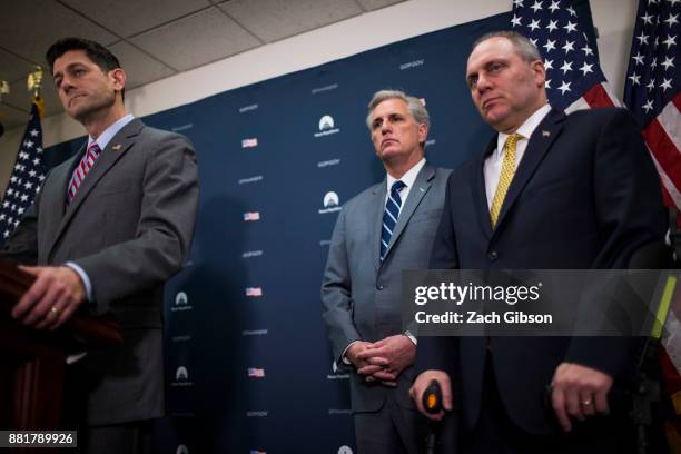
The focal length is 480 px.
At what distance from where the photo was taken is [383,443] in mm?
1785

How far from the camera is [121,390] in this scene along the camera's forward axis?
1345 millimetres

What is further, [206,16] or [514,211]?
[206,16]

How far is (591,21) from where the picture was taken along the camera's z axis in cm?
245

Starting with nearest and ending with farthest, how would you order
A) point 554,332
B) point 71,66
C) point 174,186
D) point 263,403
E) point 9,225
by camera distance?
point 554,332, point 174,186, point 71,66, point 263,403, point 9,225

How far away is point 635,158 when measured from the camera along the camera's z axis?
1.16 m

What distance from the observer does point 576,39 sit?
238 cm

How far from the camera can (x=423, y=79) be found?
284 centimetres

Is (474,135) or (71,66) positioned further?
(474,135)

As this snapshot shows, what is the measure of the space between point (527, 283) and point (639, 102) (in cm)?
158

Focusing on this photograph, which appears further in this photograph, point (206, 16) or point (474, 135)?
point (206, 16)

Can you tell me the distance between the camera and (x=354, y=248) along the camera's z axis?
84.7 inches

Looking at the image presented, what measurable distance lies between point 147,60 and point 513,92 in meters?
3.12

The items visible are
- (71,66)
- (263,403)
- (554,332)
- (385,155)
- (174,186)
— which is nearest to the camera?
(554,332)

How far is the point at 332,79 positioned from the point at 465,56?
2.83 feet

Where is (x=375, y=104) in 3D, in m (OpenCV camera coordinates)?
(0.18, -0.64, 2.49)

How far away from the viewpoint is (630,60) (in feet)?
7.60

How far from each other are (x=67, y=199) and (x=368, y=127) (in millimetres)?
1580

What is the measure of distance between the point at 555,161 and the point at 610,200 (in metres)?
0.18

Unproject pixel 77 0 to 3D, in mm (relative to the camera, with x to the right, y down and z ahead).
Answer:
(-1696, -1459, 3082)

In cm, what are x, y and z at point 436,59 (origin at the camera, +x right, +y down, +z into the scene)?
(57, -99, 283)

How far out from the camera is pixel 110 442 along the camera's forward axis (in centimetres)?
131
